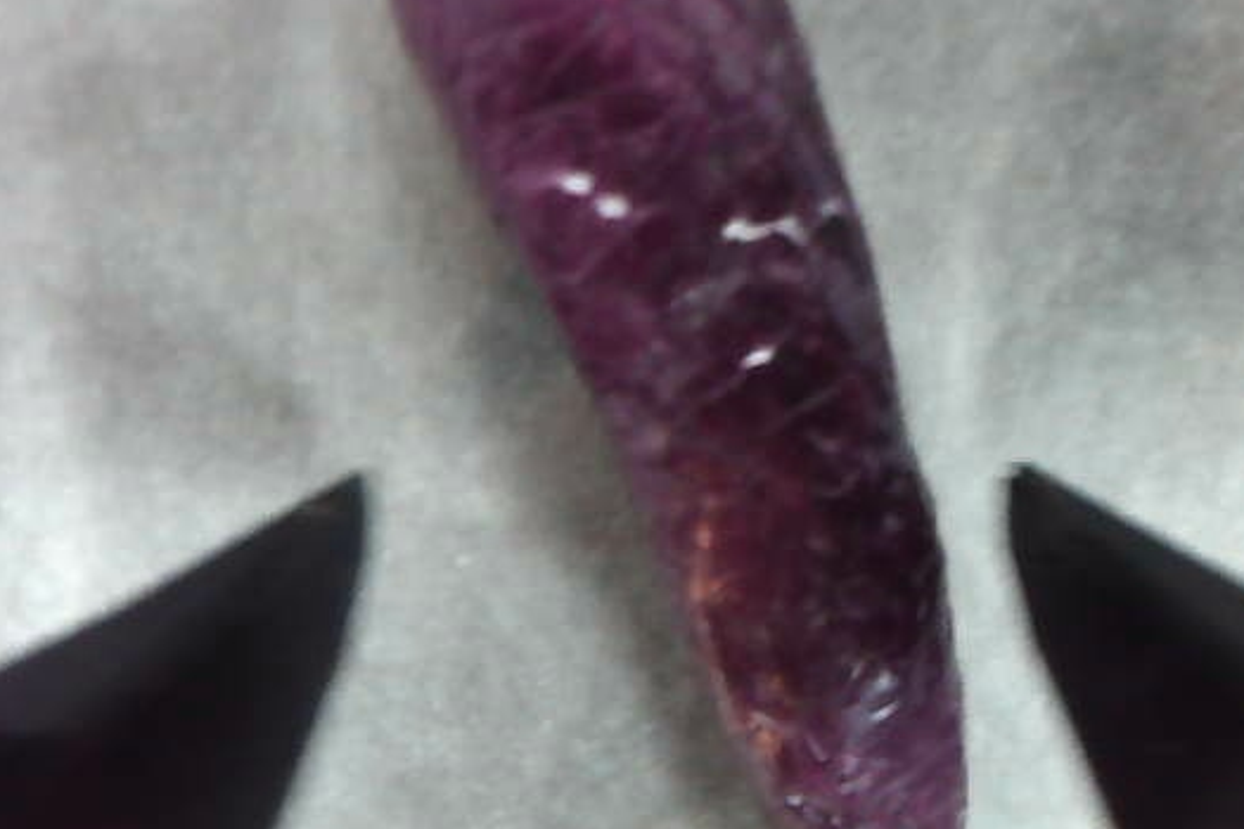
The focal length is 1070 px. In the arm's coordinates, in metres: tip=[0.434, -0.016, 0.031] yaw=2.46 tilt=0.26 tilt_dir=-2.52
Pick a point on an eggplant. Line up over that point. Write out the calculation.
Eggplant: at (645, 287)
Where the gripper would land: (687, 503)
Gap right in the image: about -0.005 m
Gap up in the image: about 0.030 m
Image right, in the arm's axes = (cos(yaw), sin(yaw)) = (cos(2.46), sin(2.46)) = (-0.777, 0.630)
Image up, in the arm's axes = (-sin(yaw), cos(yaw)) = (-0.630, -0.777)
Move = gap right * image right + gap up * image up = -0.005 * (-0.777, 0.630) + 0.030 * (-0.630, -0.777) = (-0.015, -0.026) m
Goal = tip + move = (0.434, -0.016) + (-0.015, -0.026) = (0.419, -0.042) m
Distance to move = sqrt((-0.015)^2 + (-0.026)^2) = 0.030 m
Lined up already (within 0.02 m)? 0.030 >= 0.02, so no
